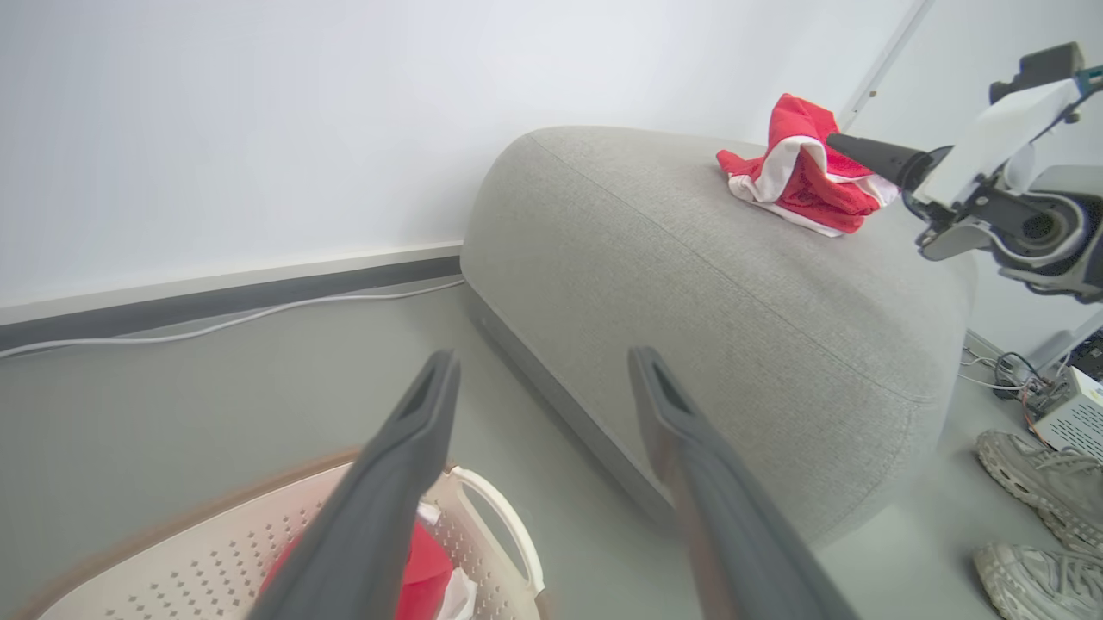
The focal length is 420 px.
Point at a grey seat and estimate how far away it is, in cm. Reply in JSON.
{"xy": [690, 276], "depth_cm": 39.0}
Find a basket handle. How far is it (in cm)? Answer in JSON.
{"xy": [507, 533], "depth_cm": 31.4}
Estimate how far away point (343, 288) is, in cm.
68.3
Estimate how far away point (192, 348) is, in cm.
51.2
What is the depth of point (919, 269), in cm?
48.7
